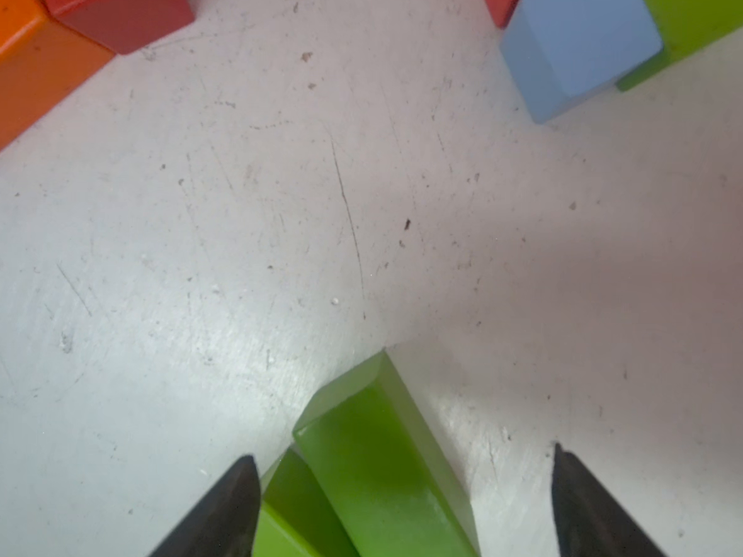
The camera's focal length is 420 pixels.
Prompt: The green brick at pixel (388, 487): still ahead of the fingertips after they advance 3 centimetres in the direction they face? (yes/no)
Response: no

